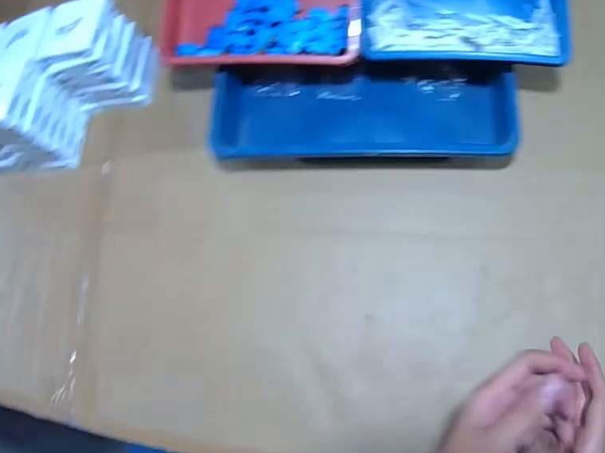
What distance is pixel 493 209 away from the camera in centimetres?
51.7

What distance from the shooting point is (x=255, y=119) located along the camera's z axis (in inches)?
23.55

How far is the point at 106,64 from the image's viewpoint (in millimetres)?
555

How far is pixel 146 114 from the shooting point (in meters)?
0.649

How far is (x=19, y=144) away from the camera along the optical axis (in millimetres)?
585

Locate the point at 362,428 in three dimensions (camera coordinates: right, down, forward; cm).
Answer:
(6.4, 21.8, 49.8)

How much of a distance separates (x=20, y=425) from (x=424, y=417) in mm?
1422

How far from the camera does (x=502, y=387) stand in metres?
0.329

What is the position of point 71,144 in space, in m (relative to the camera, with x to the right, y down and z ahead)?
(-0.325, -0.118, 0.635)

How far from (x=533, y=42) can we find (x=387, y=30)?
0.169 m

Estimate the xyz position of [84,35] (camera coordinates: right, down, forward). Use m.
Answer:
(-0.268, -0.237, 0.534)

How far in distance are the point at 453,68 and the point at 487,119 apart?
2.97 inches

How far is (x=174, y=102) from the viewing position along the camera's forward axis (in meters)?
0.643

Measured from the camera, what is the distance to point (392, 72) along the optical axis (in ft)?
1.896

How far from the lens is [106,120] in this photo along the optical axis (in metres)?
0.669

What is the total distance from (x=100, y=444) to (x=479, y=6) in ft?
4.879

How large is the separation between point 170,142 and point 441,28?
365 millimetres
